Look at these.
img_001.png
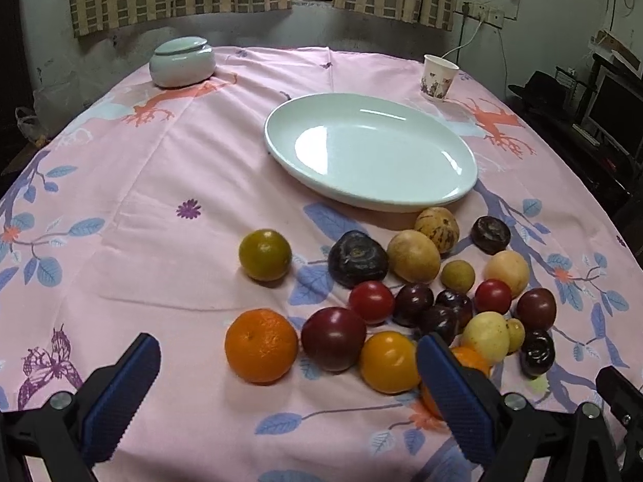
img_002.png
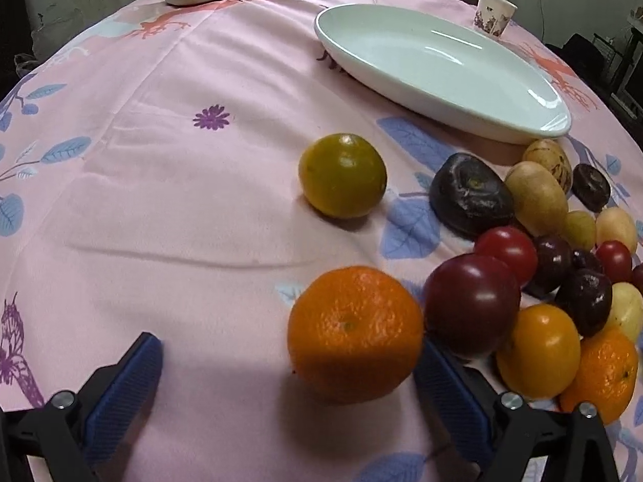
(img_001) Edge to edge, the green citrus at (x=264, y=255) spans 3.8 cm.
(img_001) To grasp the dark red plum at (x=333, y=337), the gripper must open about 3.8 cm.
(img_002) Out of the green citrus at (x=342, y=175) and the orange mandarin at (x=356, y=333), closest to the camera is the orange mandarin.
